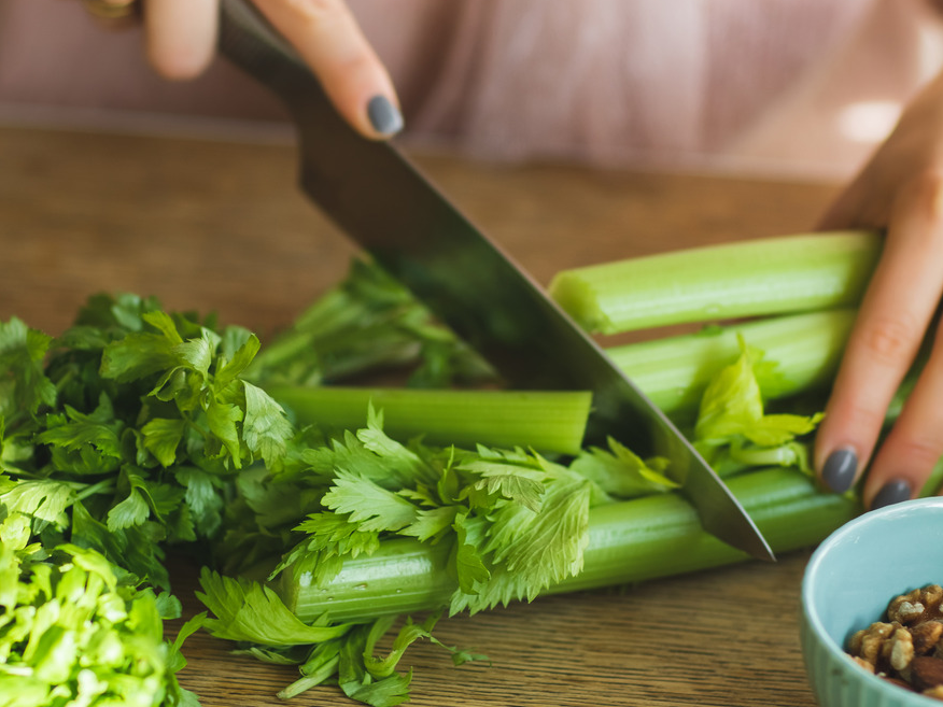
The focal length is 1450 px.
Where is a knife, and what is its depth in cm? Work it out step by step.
Location: (463, 268)
Endpoints: (220, 30), (773, 557)
Span in the image = sqrt((773 - 220)^2 + (557 - 30)^2) = 764 px
Real span: about 25.9 cm
Distance from the camera = focal length * real span / span in the image = 1450 * 25.9 / 764 = 49.2 cm
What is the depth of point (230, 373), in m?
0.392
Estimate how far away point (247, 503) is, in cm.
41.6
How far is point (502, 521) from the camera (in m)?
0.393
